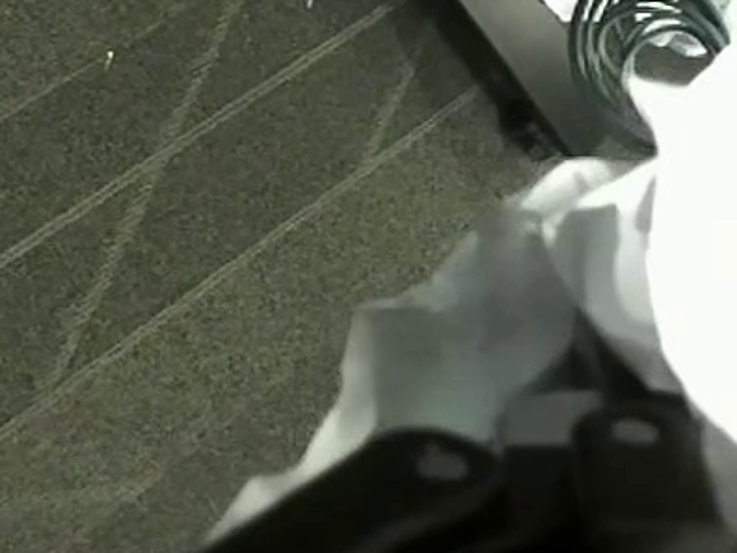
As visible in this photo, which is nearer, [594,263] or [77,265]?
[594,263]

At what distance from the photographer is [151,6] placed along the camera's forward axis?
3.365ft

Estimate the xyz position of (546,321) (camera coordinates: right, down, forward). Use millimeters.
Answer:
(20, 5, 152)

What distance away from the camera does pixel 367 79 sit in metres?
1.129

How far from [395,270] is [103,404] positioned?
27.4 centimetres

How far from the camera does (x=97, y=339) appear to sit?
1.039 meters

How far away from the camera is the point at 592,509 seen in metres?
0.111

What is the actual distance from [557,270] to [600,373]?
0.013 metres

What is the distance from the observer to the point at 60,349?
40.28 inches

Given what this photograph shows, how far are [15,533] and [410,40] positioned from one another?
500 millimetres

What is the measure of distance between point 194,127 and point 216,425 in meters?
0.239

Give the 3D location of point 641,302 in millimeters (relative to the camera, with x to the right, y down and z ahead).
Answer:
(29, 3, 142)

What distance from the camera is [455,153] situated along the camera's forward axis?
1182mm

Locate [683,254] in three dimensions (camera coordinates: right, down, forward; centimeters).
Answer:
(3.3, -0.2, 14.3)

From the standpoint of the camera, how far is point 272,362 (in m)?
1.123

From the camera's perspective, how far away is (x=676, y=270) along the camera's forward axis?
0.142 m

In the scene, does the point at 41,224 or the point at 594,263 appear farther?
the point at 41,224

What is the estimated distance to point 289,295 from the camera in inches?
44.17

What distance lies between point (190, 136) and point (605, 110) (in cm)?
37.8

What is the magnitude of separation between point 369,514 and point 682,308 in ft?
0.149
